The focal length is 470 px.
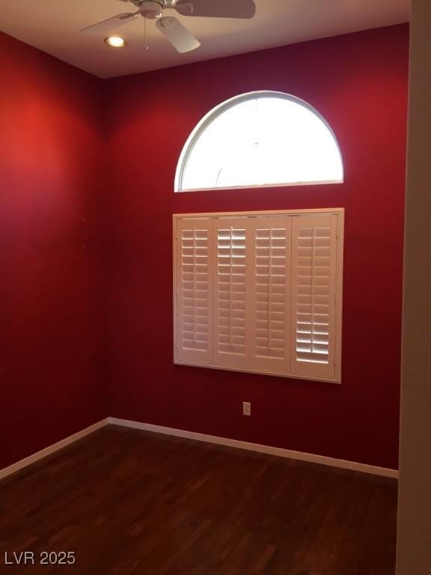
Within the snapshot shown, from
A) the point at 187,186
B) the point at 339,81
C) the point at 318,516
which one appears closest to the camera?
the point at 318,516

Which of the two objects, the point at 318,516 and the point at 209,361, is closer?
the point at 318,516

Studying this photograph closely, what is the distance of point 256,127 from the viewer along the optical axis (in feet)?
11.8

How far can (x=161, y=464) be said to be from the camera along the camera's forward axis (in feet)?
11.2

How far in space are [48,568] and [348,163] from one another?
9.64 feet

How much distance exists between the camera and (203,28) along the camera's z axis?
3086 millimetres

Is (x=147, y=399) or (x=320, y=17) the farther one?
(x=147, y=399)

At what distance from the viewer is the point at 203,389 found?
3.80 m

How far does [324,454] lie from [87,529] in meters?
1.69

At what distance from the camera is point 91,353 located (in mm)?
3994

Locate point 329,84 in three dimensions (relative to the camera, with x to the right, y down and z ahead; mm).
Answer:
(786, -1399, 3258)

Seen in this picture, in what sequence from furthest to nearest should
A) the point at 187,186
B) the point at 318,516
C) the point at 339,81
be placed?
the point at 187,186 > the point at 339,81 > the point at 318,516

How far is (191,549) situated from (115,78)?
3.56 metres

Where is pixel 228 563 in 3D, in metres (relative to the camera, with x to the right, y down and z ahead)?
(0.06, 1.35, 2.32)

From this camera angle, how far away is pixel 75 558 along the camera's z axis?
92.7 inches

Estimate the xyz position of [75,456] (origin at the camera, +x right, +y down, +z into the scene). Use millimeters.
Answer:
(-1050, 1263, 3541)

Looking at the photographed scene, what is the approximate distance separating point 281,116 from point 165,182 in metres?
1.04

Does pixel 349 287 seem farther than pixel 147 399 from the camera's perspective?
No

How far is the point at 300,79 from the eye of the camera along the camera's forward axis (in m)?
3.34

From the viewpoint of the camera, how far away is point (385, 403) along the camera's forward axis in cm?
320

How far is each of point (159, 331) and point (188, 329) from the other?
11.8 inches

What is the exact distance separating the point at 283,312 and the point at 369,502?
52.5 inches

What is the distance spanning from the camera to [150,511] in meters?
2.79
